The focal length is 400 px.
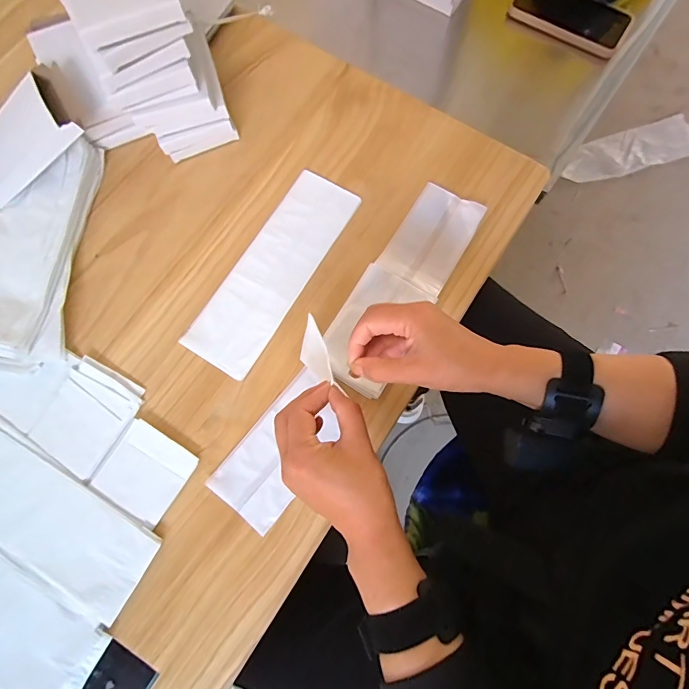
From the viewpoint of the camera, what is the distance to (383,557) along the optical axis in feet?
0.856

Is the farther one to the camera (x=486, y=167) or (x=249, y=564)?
(x=486, y=167)

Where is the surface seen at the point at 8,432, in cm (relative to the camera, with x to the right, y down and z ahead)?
(-35.1, 9.1, 41.8)

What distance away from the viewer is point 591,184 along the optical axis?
3.469 ft

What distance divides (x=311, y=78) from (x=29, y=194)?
369mm

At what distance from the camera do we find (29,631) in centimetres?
36.5

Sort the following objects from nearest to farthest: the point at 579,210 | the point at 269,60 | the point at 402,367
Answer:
1. the point at 402,367
2. the point at 269,60
3. the point at 579,210

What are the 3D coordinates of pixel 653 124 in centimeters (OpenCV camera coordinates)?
(86.2, -61.5, 111.8)

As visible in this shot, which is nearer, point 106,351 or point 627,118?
point 106,351

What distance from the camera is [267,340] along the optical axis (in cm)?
43.7

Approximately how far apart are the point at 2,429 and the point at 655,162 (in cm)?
148.6

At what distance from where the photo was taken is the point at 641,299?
3.164ft

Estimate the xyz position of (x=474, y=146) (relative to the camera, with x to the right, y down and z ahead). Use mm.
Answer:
(158, -241, 487)

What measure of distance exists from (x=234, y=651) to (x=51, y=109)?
1.887 ft

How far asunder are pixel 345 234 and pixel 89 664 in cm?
49.0

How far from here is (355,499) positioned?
10.82 inches

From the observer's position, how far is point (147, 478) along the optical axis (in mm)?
404

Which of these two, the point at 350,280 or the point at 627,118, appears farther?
the point at 627,118

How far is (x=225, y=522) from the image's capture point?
39.7cm

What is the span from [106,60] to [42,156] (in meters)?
0.177

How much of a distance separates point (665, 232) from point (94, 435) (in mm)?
1275

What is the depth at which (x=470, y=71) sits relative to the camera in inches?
25.33

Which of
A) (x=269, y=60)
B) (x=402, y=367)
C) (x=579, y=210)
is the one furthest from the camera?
(x=579, y=210)
